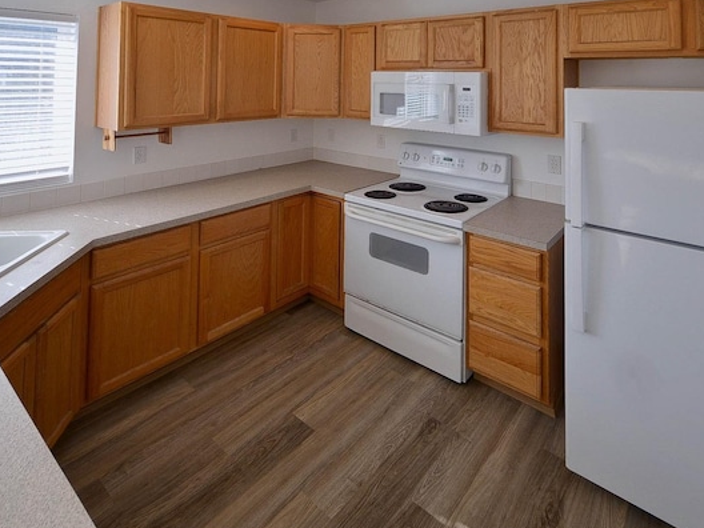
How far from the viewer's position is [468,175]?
3.04 metres

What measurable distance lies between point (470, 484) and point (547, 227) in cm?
127

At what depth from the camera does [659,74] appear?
89.4 inches

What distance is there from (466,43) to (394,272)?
1389 mm

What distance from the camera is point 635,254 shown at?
1.64 m

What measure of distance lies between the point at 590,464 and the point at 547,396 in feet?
1.45

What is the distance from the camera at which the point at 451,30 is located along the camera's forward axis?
2.74 m

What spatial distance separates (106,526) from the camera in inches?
68.7

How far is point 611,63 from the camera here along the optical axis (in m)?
2.40

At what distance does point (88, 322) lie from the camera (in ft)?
7.31

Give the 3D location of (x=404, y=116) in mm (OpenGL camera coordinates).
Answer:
(334, 933, -2968)

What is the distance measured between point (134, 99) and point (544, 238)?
2240 mm

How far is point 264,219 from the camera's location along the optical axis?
2996mm

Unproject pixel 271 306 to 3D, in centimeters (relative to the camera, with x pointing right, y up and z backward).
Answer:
(-54, -28, -319)

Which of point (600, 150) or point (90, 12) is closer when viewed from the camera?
point (600, 150)

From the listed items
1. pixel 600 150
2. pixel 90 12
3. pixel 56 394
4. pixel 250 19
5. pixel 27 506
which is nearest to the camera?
pixel 27 506

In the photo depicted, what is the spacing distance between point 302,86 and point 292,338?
1.78 meters

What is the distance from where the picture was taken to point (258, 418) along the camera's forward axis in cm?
235

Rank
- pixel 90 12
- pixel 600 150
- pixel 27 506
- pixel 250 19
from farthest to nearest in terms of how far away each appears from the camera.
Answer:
pixel 250 19 > pixel 90 12 > pixel 600 150 > pixel 27 506

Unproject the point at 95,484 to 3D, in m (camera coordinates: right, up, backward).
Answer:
(-1.03, -0.89, -1.93)

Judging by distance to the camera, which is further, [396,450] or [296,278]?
[296,278]

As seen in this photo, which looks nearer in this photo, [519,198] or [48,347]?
[48,347]

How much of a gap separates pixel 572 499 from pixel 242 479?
1.34 metres
